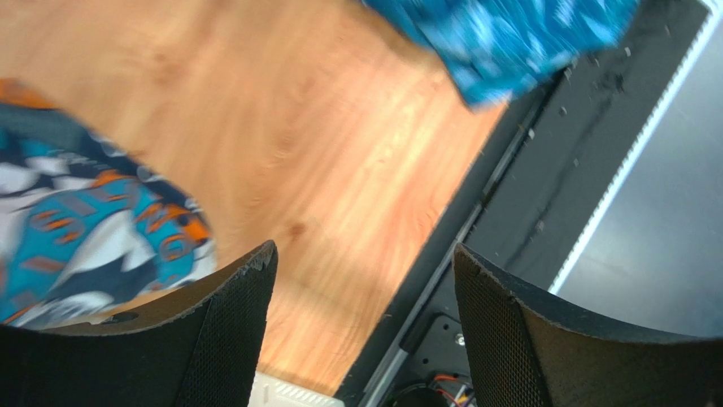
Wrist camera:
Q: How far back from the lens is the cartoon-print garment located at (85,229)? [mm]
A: 198
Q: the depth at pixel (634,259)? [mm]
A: 423
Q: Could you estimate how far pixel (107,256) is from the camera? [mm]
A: 227
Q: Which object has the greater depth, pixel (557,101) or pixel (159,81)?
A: pixel (557,101)
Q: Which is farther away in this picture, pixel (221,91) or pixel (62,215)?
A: pixel (221,91)
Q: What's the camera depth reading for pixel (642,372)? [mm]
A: 49
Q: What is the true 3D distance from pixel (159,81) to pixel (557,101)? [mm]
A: 373
